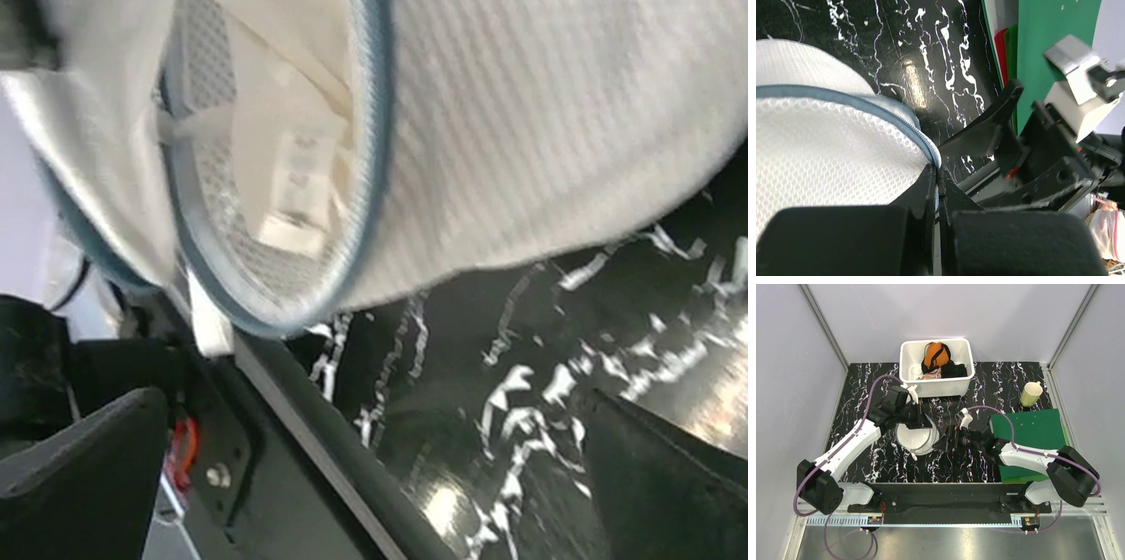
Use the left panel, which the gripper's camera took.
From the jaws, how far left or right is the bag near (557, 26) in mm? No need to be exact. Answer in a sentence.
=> The left/right gap between the gripper fingers and the bag near (557, 26) measures 38mm to the right.
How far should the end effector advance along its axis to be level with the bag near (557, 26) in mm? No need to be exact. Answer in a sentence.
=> Moving straight along its axis, the tool tip reaches the level of the bag near (557, 26) after 57mm.
